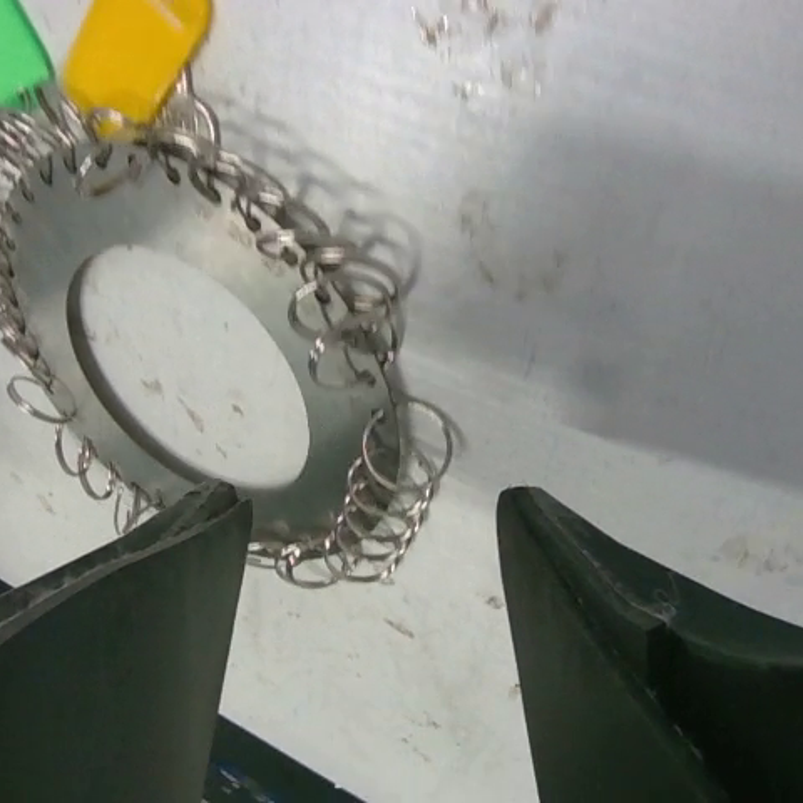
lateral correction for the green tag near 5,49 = left
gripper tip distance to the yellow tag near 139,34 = 4.2 in
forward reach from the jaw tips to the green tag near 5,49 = 3.6 in
